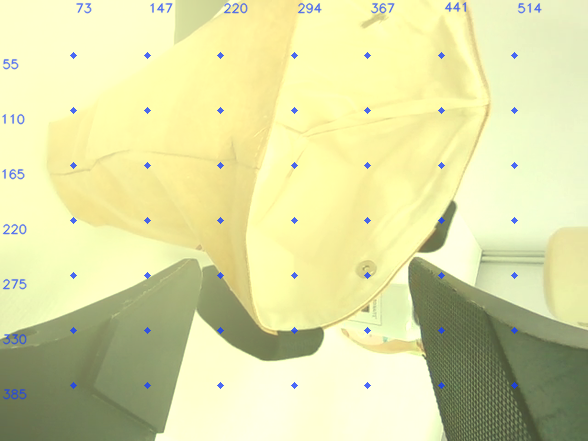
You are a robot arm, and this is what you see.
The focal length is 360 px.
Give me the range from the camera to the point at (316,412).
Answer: 56.4 centimeters.
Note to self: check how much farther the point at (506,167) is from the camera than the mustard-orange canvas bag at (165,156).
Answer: 57.4 centimeters.
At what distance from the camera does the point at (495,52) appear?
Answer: 59.1 centimeters.
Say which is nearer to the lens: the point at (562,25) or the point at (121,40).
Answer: The point at (121,40).
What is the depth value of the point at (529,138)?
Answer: 69.2 centimeters.
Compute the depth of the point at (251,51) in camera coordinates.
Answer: 17.9 centimeters.
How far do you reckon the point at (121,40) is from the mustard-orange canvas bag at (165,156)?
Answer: 27.4 centimeters.
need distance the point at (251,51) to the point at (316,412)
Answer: 55.0 centimeters.
